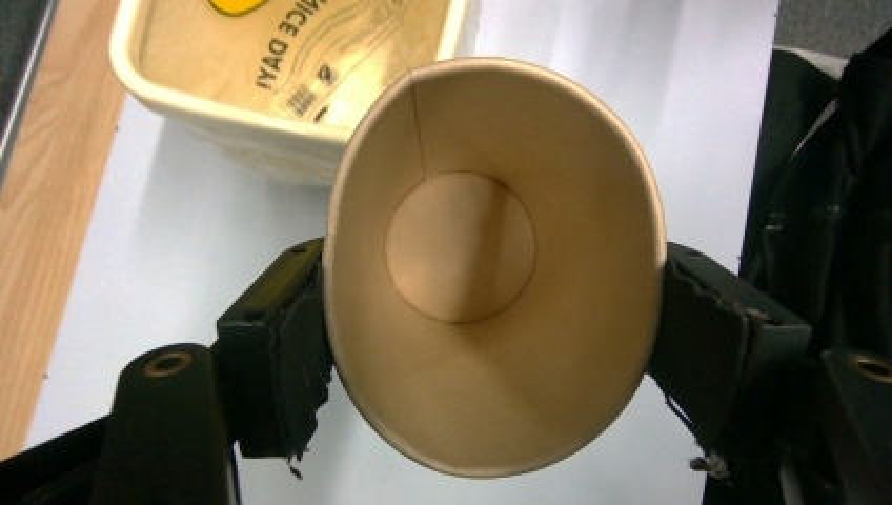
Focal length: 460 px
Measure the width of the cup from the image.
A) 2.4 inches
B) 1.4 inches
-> A)
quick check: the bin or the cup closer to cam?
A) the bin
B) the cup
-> B)
